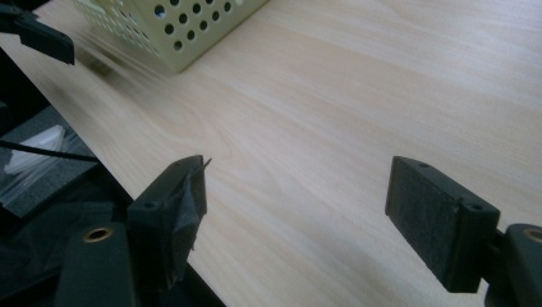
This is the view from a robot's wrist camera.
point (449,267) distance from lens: 7.0 centimeters.
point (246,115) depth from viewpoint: 20.5 centimeters.
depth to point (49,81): 29.4 centimeters.
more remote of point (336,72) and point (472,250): Point (336,72).
